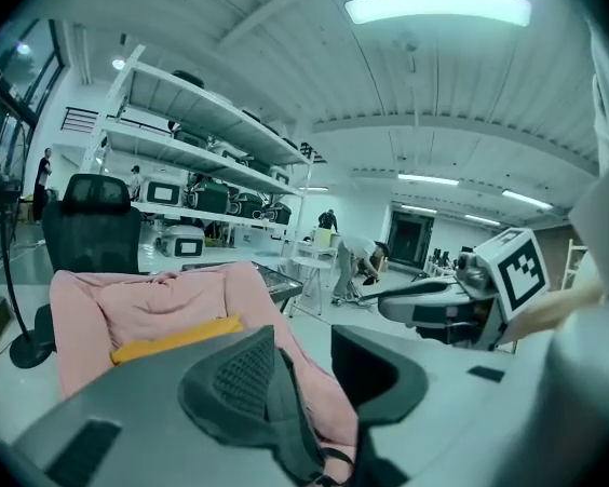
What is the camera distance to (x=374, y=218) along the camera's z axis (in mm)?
4711

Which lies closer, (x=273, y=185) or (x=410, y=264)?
(x=273, y=185)

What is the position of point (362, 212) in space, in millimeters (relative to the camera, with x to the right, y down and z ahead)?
(1799, -979, 4880)

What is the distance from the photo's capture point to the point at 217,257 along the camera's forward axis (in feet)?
4.555

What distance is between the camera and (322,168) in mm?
4965

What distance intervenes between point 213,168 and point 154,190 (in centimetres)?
61.3

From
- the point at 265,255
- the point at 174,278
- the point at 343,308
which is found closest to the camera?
the point at 174,278

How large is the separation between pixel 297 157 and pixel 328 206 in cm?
363.8

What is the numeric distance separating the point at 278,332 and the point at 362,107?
112.41 inches

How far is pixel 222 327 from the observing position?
406 millimetres

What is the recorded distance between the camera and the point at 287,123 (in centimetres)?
230.8

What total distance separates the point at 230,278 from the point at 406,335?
228.9cm

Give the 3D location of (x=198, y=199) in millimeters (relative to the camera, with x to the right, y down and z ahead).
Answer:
(-852, -358, 1149)

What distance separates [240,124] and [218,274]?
139.2cm

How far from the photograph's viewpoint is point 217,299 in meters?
0.494

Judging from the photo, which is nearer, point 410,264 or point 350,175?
point 350,175

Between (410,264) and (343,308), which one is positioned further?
(410,264)

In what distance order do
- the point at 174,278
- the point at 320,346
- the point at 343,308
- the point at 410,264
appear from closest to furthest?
1. the point at 174,278
2. the point at 320,346
3. the point at 343,308
4. the point at 410,264

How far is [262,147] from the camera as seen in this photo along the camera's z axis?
166.8 cm

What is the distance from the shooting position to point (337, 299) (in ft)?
8.298

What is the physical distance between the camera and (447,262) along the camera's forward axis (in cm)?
365.2

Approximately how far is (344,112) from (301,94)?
0.726m

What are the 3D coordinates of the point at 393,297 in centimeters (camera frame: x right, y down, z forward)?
(10.5, 6.4, 17.4)
